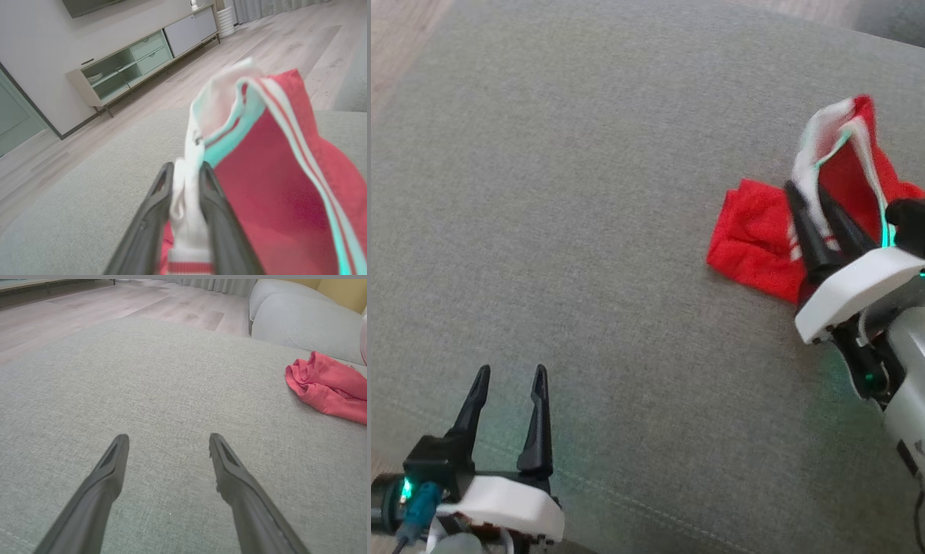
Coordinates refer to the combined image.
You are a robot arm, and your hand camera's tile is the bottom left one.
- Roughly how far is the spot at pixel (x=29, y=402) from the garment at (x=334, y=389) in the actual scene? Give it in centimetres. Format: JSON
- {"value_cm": 34.0}
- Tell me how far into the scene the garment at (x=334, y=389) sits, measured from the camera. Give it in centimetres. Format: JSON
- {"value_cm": 25.2}
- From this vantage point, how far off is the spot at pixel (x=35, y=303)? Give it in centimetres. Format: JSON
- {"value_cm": 155.1}
